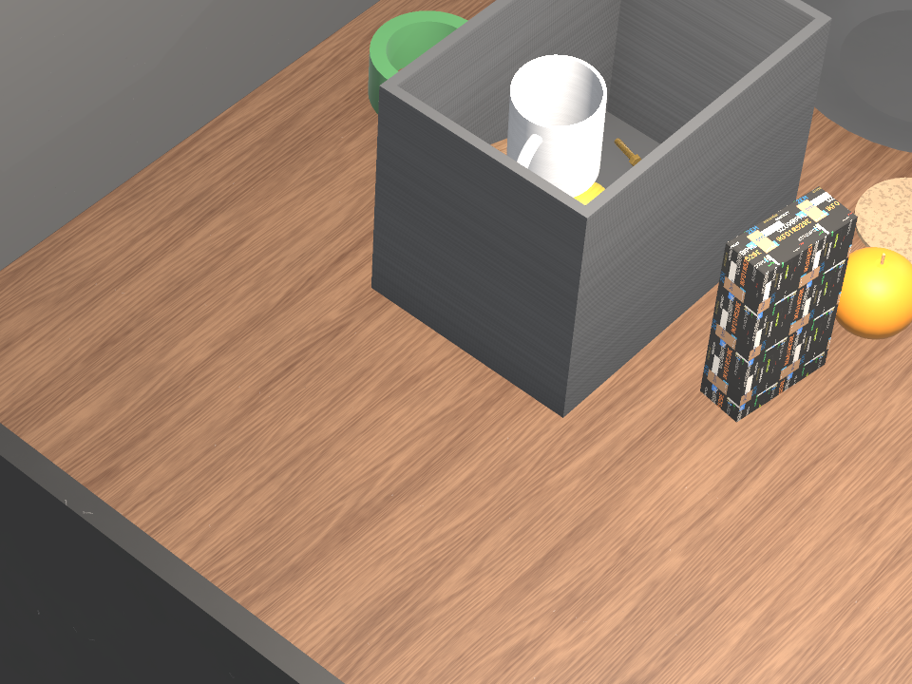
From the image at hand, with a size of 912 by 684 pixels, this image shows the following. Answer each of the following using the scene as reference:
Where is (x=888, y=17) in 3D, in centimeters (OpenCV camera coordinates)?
(38.6, -28.9, 249.0)

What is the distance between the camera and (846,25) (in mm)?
2478

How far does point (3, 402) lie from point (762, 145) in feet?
2.04

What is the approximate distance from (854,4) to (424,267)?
0.55m

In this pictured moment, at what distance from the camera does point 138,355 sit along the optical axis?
85.90 inches

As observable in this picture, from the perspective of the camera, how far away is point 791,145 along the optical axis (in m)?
2.23

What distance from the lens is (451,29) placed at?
239.1 centimetres

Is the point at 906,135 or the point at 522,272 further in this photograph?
the point at 906,135

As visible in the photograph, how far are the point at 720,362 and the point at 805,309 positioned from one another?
3.03 inches

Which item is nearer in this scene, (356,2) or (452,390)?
(452,390)

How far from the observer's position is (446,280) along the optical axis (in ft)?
7.10

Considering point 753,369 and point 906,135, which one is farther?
point 906,135

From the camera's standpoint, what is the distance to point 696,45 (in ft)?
7.43

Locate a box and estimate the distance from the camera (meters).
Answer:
[777,303], 2.086 meters

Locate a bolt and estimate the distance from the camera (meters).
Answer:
(627, 152), 2.349 meters

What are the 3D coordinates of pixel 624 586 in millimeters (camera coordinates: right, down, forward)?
(124, 180, 2054)

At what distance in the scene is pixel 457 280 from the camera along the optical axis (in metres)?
2.15

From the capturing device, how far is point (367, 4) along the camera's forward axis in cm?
282.1

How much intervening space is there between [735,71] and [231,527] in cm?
55.9
